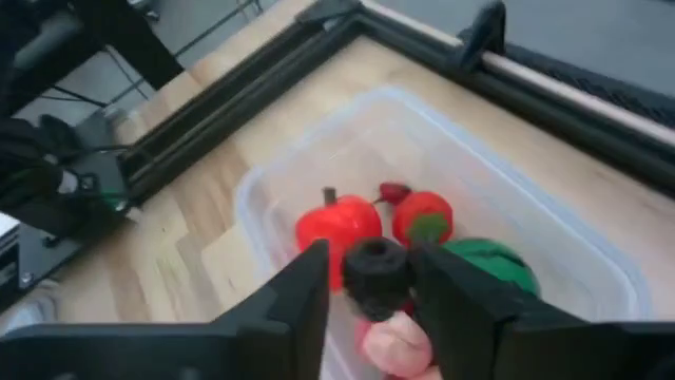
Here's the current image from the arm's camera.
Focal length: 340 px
### Suppose a toy car drives from the round green watermelon straight to the photo's right side. Does it have to cross the middle of the photo?
A. yes
B. no
B. no

### Which way should I slide the crop box to centre the round green watermelon, left or right?
A. right
B. left
A. right

### Dragging both straight at the camera, does the round green watermelon reach it before the small dark bumpy fruit @ [375, 268]?
A. yes
B. no
B. no

